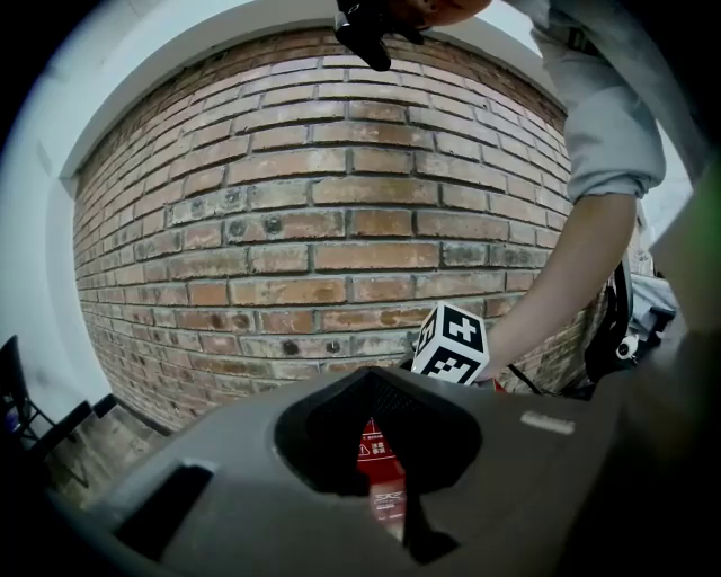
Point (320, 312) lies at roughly 31 cm from the camera.
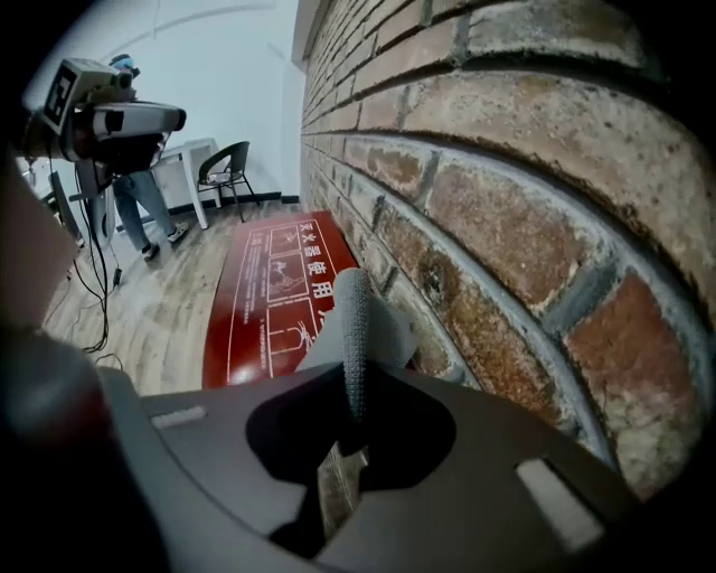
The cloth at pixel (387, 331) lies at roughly 12 cm from the camera.
